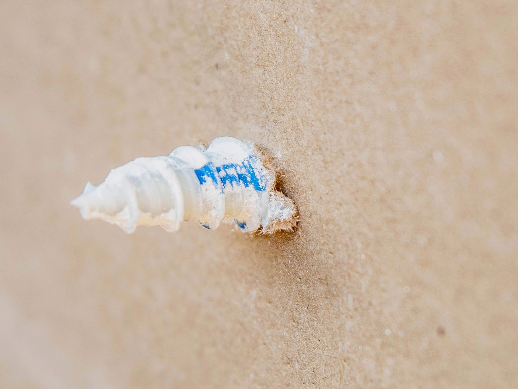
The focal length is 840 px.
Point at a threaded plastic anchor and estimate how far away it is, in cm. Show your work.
Location: (192, 190)
Edges: (72, 201), (290, 199)
Size in pixels = √((290 − 72)² + (201 − 199)²) = 218 px
Real size ≈ 2.3 cm
Distance from the camera = focal length × real size / size in pixels = 840 × 2.3 / 218 = 8.9 cm
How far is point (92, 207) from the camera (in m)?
0.08
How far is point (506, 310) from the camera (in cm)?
7.3
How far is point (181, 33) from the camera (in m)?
0.11
